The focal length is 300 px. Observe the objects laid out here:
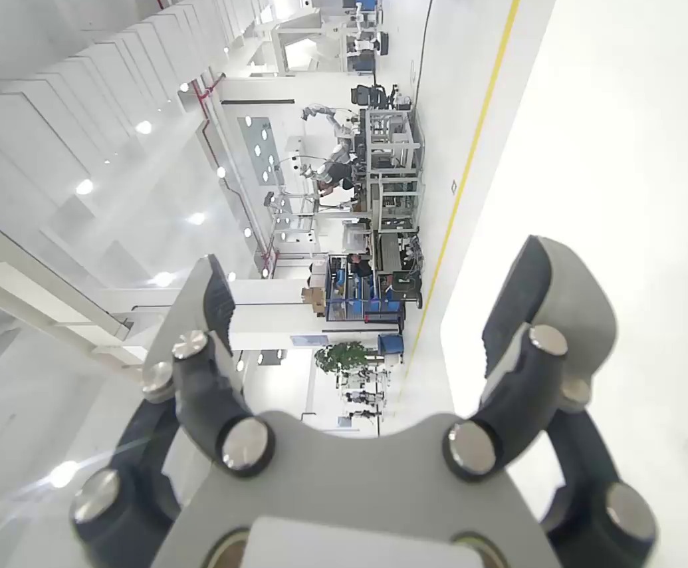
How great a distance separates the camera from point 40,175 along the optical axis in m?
3.15

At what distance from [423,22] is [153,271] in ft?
18.95

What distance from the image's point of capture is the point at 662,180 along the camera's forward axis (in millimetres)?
228

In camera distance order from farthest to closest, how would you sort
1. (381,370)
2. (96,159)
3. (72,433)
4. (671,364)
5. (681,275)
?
(381,370)
(72,433)
(96,159)
(671,364)
(681,275)

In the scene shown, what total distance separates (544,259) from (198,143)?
7.22 meters

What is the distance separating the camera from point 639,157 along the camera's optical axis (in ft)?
0.80

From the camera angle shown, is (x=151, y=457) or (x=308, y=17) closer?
(x=151, y=457)

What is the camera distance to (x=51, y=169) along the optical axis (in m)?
3.21

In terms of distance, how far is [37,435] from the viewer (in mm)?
4156

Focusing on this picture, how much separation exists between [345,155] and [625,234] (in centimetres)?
393.3

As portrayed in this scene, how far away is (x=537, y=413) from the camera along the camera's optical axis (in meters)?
0.07

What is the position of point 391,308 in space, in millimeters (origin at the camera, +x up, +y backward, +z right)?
(-349, -5130, 823)

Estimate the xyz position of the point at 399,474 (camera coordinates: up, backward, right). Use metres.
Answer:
(-0.034, -0.060, 0.011)

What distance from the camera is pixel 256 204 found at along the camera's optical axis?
7.41 m

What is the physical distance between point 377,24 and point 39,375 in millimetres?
7700

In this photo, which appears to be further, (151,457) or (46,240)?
(46,240)

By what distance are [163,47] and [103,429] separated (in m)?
5.50

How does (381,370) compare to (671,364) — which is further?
(381,370)

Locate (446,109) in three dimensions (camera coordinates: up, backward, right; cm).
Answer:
(178.2, -268.7, 104.6)

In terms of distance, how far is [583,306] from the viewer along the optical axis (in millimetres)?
80

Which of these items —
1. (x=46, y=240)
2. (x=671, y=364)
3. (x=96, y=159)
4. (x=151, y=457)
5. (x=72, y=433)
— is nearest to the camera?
(x=151, y=457)

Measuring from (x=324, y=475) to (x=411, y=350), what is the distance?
495.2 centimetres

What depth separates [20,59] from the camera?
2856mm
